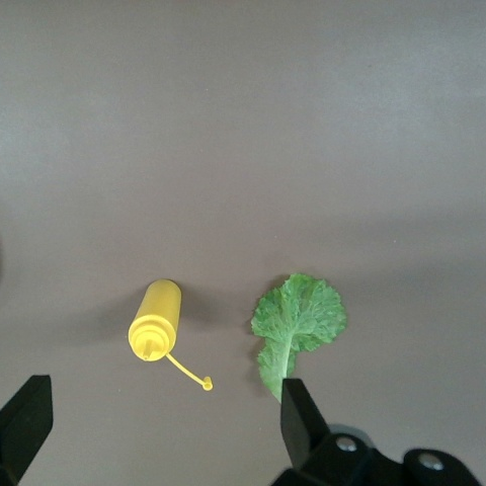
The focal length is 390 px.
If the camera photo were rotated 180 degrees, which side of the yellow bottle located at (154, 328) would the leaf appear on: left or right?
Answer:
left
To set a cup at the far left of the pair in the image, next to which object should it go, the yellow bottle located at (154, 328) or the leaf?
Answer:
the yellow bottle
